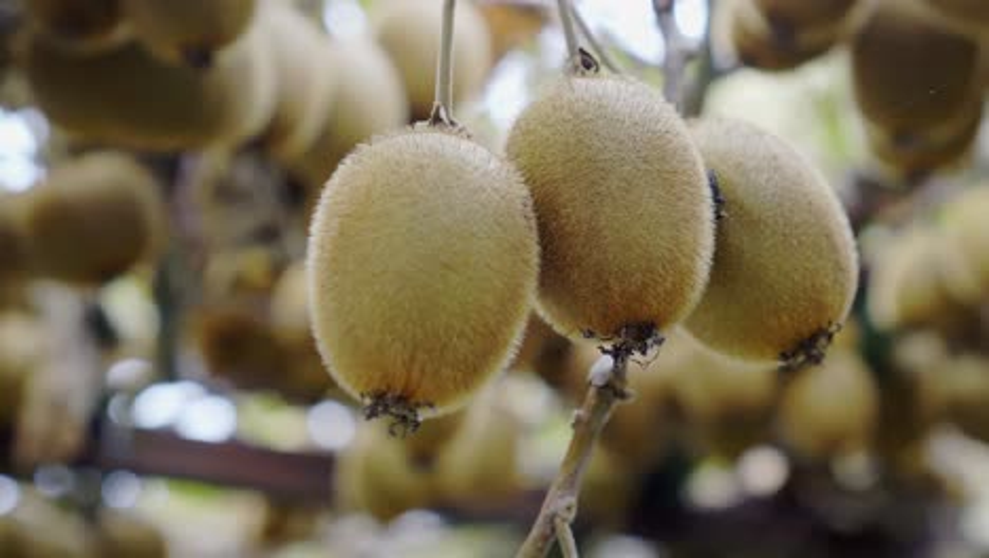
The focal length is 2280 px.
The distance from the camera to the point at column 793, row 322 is 55.1 centimeters.
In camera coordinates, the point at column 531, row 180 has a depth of 53.1 centimeters.
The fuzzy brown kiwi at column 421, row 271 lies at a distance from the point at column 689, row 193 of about 6.6 centimeters.
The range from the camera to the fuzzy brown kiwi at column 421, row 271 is 50.1 centimeters.
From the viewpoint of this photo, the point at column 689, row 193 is 52.1 centimeters away.
